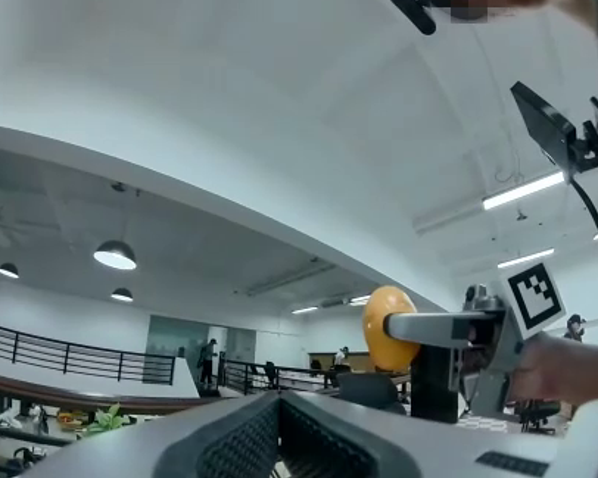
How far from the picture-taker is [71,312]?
3.697 meters

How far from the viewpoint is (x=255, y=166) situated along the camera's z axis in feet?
5.504

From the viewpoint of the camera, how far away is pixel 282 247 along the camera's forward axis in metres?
4.524

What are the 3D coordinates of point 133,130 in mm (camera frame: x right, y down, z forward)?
(-961, -703, 1096)

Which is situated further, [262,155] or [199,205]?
[262,155]

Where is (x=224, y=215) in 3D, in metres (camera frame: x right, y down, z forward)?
(-0.502, -0.171, 1.473)

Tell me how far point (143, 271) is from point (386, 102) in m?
6.087

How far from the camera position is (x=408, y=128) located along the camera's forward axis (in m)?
2.568

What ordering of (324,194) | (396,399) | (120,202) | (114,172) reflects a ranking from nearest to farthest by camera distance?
(396,399)
(114,172)
(324,194)
(120,202)

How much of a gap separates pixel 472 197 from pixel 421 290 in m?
1.814

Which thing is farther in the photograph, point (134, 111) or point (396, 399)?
point (134, 111)

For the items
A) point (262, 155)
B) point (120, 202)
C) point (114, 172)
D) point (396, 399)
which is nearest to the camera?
point (396, 399)

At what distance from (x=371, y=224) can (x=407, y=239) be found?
1216 millimetres

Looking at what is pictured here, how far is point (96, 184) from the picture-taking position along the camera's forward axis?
2652mm

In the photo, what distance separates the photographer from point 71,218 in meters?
3.069

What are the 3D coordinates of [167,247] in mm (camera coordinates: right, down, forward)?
(-2820, 112, 4298)

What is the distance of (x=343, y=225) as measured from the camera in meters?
2.220

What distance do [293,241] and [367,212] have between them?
1.335 meters

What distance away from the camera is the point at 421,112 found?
2.371 m

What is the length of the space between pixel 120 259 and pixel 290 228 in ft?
6.566

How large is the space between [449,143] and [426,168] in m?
0.486

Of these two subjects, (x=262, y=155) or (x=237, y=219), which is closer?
(x=237, y=219)

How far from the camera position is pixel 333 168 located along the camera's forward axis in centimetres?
254.4
